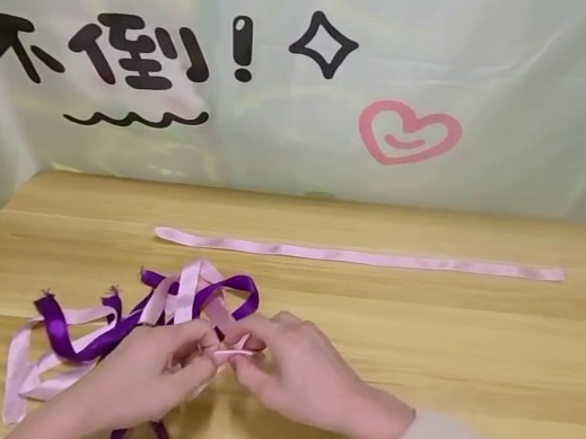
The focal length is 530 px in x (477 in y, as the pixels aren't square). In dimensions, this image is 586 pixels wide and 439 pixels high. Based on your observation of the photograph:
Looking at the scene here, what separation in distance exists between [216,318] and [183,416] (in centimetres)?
11.7

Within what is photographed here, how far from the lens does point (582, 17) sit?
0.47 metres

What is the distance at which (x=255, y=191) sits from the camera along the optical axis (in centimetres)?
78.7

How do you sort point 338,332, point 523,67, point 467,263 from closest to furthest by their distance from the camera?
point 523,67, point 338,332, point 467,263

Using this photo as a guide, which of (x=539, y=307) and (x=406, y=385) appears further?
(x=539, y=307)

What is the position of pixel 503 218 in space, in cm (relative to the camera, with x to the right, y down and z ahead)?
(31.1, -0.1, 75.5)

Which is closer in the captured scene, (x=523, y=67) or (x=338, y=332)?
(x=523, y=67)

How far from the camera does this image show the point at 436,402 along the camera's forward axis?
1.741 feet

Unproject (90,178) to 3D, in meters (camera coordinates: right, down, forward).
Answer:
(-0.294, -0.068, 0.815)

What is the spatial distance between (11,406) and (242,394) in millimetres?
217

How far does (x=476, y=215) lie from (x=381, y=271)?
197 mm

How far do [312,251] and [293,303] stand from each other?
0.10m

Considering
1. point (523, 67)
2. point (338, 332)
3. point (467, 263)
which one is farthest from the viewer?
point (467, 263)

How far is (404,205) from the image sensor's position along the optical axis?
77.8 centimetres

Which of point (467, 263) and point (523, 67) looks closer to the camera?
point (523, 67)

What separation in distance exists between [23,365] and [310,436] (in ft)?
1.00

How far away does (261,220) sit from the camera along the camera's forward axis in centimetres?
74.2

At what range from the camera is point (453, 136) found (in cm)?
61.4

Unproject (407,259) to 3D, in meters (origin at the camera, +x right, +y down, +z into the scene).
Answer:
(0.151, 0.058, 0.688)

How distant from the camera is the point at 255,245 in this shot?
2.319ft

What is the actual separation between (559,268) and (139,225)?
1.835ft

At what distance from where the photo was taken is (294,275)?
665 mm

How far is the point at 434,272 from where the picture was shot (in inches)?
26.20
